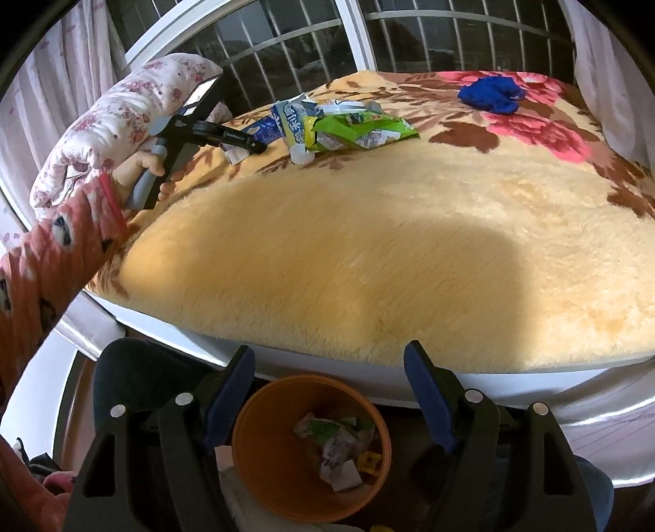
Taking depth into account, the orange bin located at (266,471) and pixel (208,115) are 55.0 cm apart.
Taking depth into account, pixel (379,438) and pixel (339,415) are 9.9 cm apart.
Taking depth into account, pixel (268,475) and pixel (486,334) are 41.7 cm apart.
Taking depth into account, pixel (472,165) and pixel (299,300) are 21.4 cm apart.
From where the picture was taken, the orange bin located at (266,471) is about 33.5 cm away.
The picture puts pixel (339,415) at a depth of 47.8 cm.
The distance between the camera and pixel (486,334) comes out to 11.0 cm.
